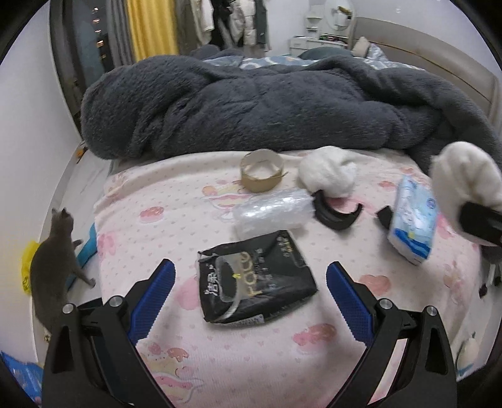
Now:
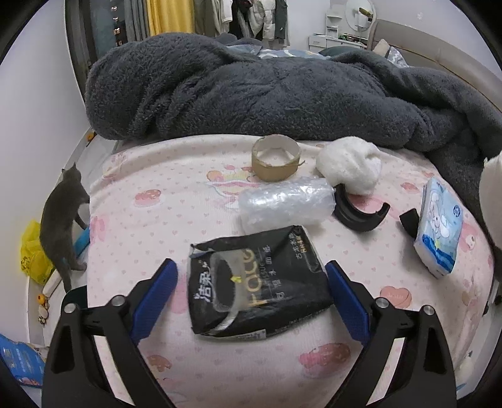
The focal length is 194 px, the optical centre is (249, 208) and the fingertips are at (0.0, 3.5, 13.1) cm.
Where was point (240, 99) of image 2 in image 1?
[227, 117]
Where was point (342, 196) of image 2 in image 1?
[322, 200]
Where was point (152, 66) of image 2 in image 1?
[144, 91]
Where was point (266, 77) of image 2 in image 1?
[249, 93]
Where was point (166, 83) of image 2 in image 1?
[158, 106]
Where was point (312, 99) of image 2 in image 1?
[292, 112]
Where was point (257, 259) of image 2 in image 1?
[252, 259]
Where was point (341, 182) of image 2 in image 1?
[320, 189]
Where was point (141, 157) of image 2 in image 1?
[140, 177]
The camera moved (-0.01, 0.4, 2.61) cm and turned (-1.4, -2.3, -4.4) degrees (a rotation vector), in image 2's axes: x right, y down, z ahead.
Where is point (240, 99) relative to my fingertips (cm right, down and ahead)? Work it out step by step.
In image 1: (227, 117)
Lens distortion: too large to triangulate
Depth by eye: about 19.9 cm
Right of the camera: about -1.0 cm
Down from the camera: about -12.6 cm
From the fingertips = (right, down, depth) - fingertips = (-1.0, -12.6, 19.9) - (0.0, 3.5, 13.1) = (-1.0, -16.1, 6.8) cm
Between the fingers? no
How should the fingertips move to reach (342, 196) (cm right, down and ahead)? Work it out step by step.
In image 1: (322, 200)
Lens distortion: too large to triangulate
Depth by eye: about 14.8 cm
Right of the camera: about 7.7 cm
Down from the camera: about -1.0 cm
From the fingertips = (right, down, depth) - fingertips = (7.7, -1.0, 14.8) - (0.0, 3.5, 13.1) = (7.7, -4.5, 1.7) cm
Between the fingers? no
